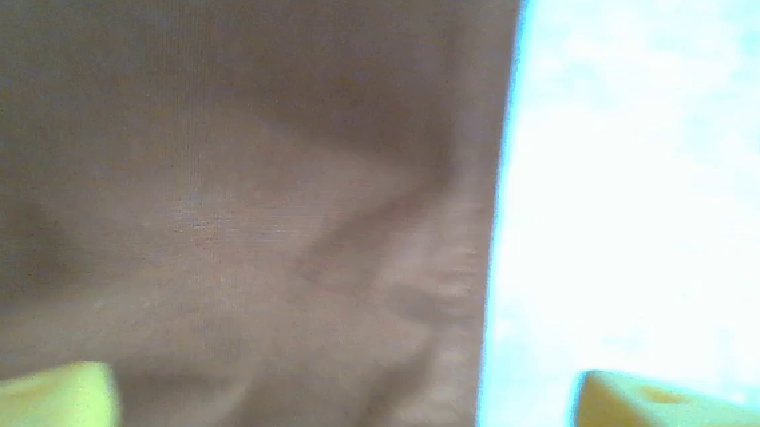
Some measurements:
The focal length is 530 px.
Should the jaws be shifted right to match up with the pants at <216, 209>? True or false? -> false
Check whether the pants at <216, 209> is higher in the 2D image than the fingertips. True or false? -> true
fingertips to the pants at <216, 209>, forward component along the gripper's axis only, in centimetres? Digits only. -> 6.3
